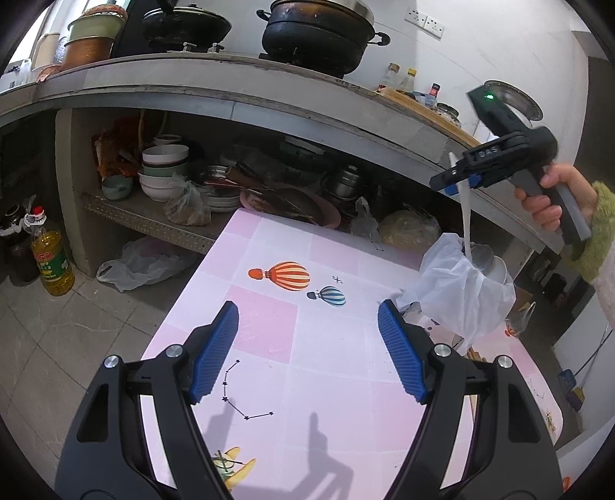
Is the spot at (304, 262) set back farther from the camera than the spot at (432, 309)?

Yes

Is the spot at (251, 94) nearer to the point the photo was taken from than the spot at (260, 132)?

Yes

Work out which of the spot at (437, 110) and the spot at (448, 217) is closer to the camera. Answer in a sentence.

The nearer one is the spot at (437, 110).

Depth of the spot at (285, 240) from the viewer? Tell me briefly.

Roughly 42.4 centimetres.

